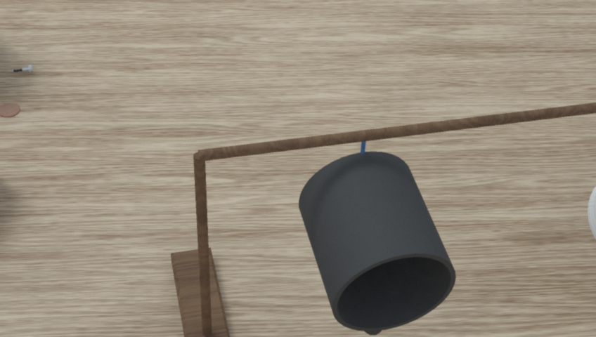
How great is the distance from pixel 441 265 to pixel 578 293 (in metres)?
0.19

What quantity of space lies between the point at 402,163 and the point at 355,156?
0.03 m

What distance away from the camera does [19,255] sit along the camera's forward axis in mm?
683

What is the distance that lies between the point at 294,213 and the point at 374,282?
0.18 metres

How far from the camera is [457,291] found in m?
0.67

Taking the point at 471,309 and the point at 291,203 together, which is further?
the point at 291,203

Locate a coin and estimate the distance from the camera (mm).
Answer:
(9, 109), 807 mm

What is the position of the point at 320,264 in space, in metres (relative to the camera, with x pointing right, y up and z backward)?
(0.013, -0.055, -0.526)

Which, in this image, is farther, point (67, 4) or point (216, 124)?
point (67, 4)

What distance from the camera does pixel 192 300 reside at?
0.64 meters

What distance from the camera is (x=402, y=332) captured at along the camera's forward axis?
64.3 cm

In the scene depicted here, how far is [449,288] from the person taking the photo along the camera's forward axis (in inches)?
20.75

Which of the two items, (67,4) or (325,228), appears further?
(67,4)

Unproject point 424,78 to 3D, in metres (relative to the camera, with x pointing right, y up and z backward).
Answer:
(0.120, 0.086, -0.870)

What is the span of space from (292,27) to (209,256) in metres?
0.33

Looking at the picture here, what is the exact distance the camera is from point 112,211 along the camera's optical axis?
28.39 inches

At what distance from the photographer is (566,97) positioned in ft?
2.81

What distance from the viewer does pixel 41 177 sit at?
29.42 inches
